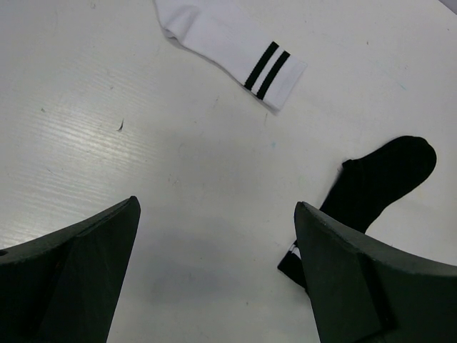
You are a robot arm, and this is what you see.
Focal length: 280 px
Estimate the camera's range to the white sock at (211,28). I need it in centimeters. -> roughly 31.1 cm
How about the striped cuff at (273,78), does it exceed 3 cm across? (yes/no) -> yes
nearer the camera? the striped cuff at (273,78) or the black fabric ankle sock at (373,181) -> the striped cuff
